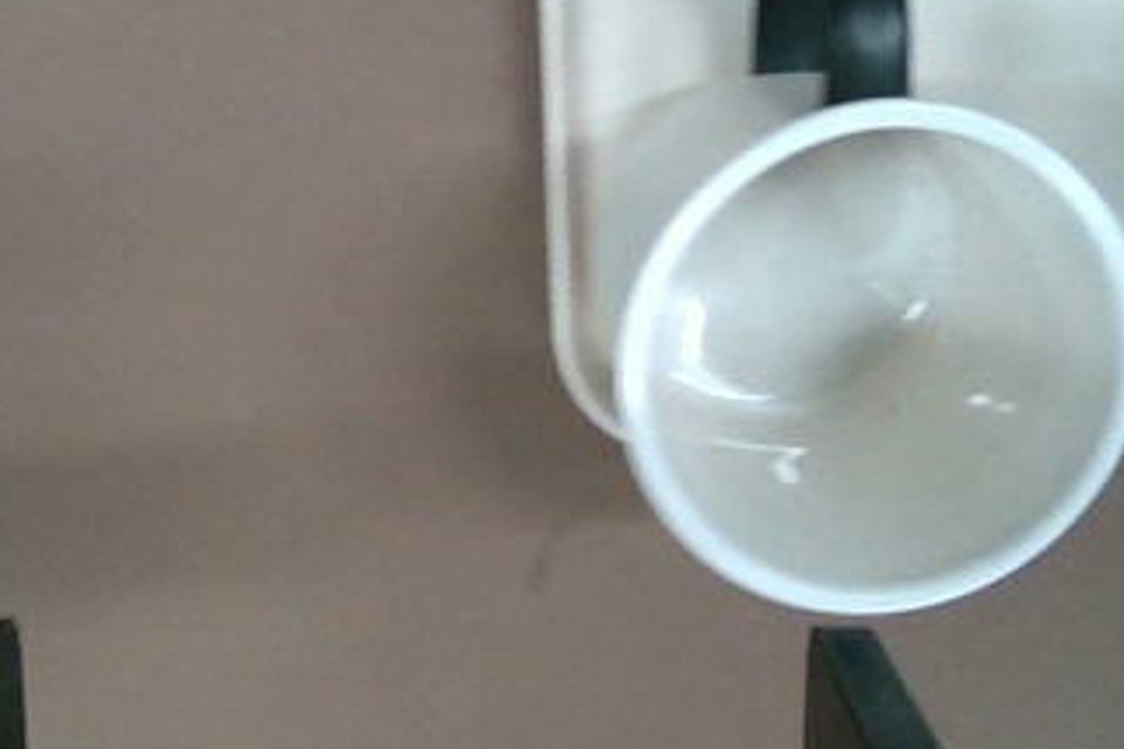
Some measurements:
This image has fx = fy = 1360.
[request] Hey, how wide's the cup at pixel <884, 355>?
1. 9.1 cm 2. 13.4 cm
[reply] 1
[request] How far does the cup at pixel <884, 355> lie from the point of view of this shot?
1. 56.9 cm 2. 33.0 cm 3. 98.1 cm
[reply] 2
